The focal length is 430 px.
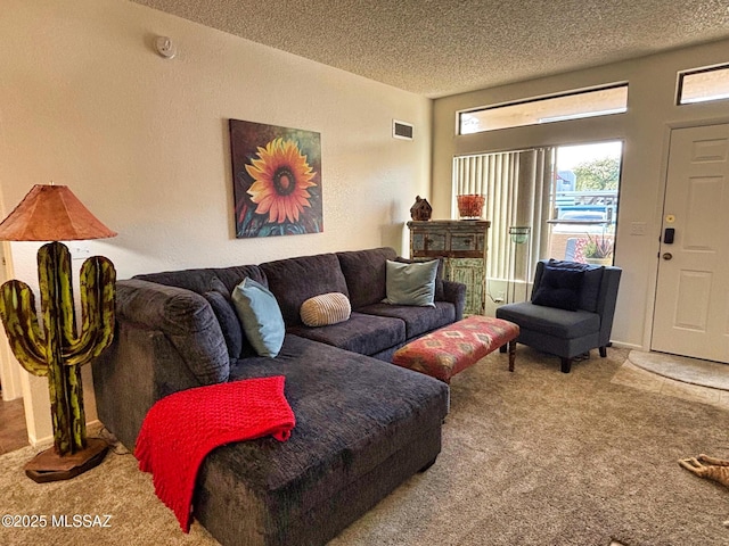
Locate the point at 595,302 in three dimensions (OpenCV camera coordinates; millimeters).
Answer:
(1916, 241, 3543)

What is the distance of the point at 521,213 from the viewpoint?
4.45 meters

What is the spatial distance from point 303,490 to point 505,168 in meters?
3.96

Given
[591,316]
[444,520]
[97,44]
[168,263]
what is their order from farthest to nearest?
[591,316], [168,263], [97,44], [444,520]

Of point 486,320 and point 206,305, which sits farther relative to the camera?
point 486,320

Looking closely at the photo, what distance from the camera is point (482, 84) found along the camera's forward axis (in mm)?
4316

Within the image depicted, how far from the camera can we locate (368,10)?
2.64 meters

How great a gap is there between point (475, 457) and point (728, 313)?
8.91ft

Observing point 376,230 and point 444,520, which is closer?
point 444,520

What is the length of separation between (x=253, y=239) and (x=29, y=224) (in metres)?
1.58

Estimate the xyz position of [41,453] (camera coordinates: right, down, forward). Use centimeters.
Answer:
(-162, 90, 214)

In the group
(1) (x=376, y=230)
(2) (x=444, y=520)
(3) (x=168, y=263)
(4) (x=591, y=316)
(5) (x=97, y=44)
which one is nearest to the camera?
(2) (x=444, y=520)

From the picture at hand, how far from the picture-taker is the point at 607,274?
138 inches

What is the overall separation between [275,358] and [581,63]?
3556mm

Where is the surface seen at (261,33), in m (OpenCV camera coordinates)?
(-0.72, -1.66, 2.96)

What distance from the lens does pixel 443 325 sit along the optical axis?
3617 millimetres

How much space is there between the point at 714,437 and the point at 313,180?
10.5 ft

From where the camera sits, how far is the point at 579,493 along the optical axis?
1932mm

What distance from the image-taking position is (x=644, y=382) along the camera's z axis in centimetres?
313

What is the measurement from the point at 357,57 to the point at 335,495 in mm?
3201

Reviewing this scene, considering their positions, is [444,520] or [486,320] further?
[486,320]

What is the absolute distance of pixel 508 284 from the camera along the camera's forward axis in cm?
468

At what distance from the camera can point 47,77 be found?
2223 millimetres
